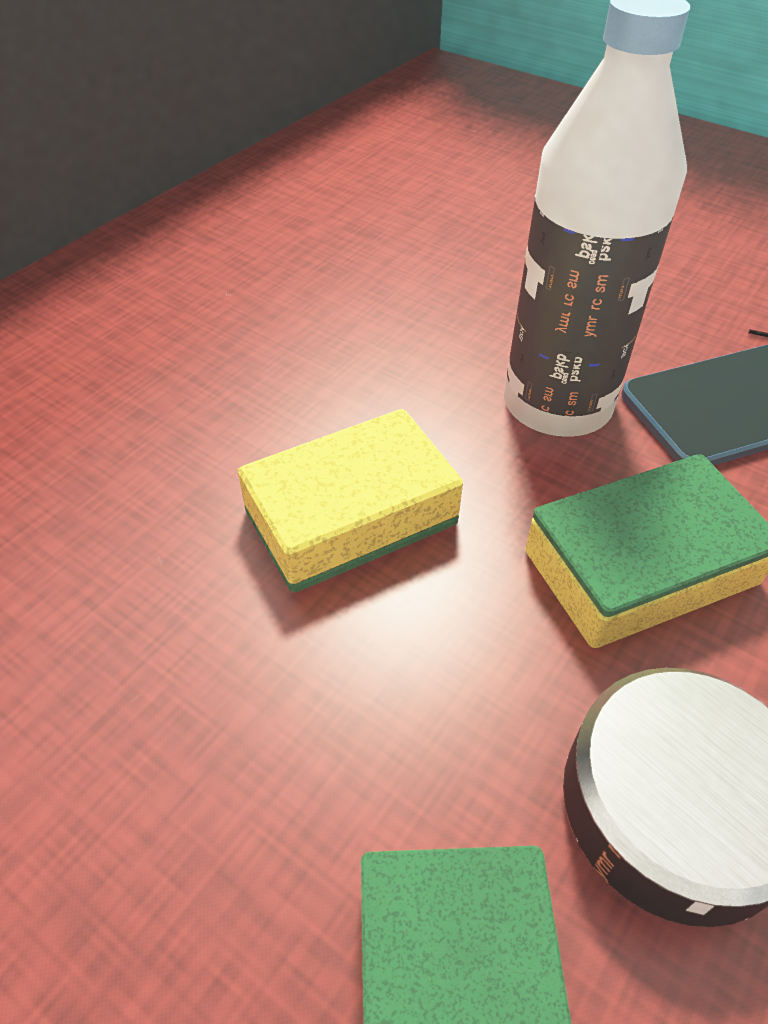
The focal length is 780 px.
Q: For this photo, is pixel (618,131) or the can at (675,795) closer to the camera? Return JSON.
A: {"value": "can at (675,795)"}
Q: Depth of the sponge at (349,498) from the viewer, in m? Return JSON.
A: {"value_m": 0.358}
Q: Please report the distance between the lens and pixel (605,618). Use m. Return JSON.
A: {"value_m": 0.326}
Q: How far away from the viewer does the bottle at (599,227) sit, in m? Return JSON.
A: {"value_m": 0.339}
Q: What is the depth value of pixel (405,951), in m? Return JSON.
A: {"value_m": 0.240}
